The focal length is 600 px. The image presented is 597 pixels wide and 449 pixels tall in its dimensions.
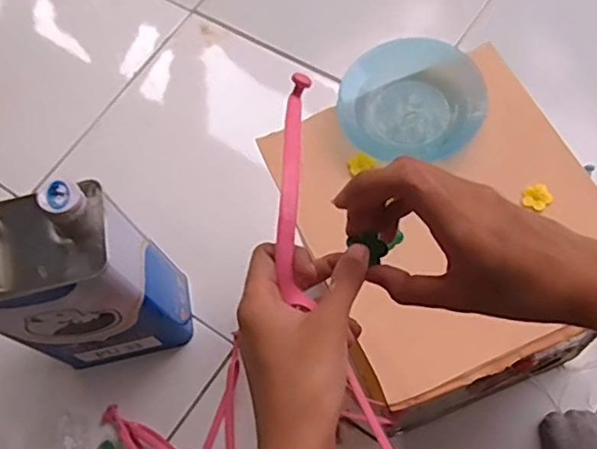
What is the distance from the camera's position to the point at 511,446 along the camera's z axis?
24.99 inches

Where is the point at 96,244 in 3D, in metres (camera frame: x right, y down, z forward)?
(-0.187, 0.021, 0.573)

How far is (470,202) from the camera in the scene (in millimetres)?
283

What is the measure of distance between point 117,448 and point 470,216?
0.583 metres

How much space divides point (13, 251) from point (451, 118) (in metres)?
0.435

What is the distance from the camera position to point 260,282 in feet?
1.032

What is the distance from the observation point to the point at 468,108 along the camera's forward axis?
539mm

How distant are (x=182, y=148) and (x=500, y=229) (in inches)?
27.30

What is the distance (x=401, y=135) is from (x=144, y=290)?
308 millimetres

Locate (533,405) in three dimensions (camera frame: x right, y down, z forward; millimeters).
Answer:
(265, 204, 647)

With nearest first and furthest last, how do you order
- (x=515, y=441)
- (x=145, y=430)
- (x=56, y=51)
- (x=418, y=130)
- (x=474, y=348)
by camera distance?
(x=474, y=348) < (x=418, y=130) < (x=515, y=441) < (x=145, y=430) < (x=56, y=51)

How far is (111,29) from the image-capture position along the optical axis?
39.61 inches

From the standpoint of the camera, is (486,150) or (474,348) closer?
(474,348)

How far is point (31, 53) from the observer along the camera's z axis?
1018 mm

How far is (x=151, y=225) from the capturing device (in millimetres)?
867

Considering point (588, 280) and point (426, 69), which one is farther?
point (426, 69)

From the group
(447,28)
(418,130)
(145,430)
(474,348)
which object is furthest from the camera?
(447,28)

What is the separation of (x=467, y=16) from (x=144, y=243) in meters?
0.550

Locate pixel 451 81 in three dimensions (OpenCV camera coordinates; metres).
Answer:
(0.138, -0.125, 0.552)

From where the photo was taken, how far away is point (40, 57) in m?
1.011

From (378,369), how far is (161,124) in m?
0.591

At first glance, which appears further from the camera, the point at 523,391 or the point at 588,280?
the point at 523,391

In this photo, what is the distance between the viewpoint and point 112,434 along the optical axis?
71.1 centimetres
